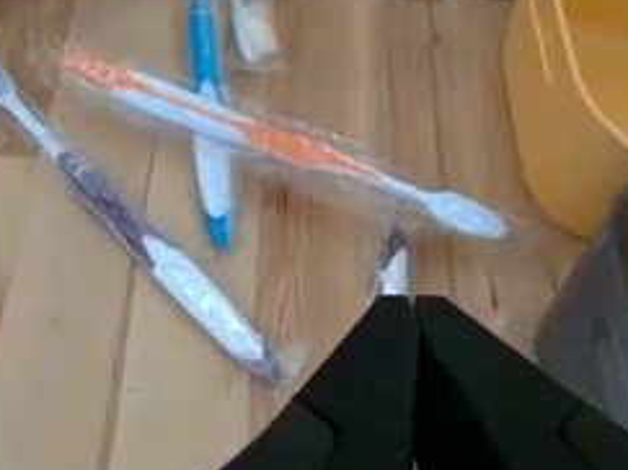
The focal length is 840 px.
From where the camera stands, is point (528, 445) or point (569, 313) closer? Point (528, 445)
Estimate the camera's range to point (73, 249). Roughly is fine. 0.31 meters
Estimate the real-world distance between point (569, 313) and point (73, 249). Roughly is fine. 0.18 meters
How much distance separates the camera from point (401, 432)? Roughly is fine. 0.07 meters
